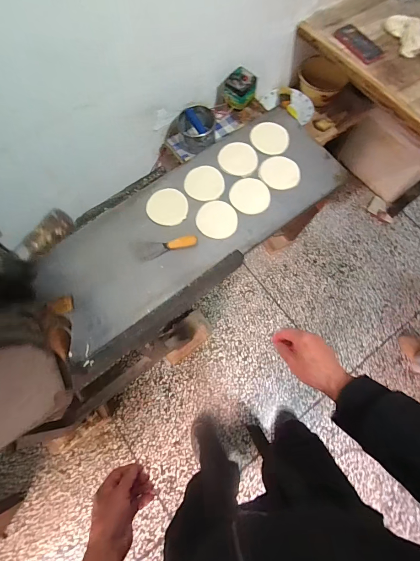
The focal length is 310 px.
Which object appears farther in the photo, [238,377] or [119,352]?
[238,377]

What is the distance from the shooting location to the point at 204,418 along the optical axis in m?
1.283

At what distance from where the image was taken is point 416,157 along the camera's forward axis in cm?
133.5

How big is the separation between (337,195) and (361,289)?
515 mm

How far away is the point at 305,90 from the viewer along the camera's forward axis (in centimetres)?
119.7

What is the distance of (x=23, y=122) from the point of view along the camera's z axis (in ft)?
2.663

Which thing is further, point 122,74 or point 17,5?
point 122,74

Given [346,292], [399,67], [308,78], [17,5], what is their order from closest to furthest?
1. [17,5]
2. [399,67]
3. [308,78]
4. [346,292]

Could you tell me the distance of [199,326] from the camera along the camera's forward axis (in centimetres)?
129.3

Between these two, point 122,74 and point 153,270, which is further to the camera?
point 122,74

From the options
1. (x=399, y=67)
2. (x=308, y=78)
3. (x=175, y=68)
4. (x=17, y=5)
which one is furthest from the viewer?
(x=308, y=78)

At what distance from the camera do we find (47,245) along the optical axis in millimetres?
372

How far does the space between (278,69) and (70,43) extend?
0.724m

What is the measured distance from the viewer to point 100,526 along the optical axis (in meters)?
0.449

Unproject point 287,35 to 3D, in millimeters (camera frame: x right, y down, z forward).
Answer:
(269, -851, 1076)

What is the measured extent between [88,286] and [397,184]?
147.8 cm

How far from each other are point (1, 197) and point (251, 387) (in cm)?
113.4

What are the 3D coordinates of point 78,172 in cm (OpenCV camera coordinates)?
(-42.9, -35.2, 100.4)

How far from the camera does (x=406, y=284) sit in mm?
1487

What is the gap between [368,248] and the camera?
1.562 metres

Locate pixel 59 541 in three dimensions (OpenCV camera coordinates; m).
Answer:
(-0.561, 0.968, 1.149)

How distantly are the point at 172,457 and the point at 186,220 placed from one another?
0.950 metres

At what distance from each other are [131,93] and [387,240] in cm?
134.9
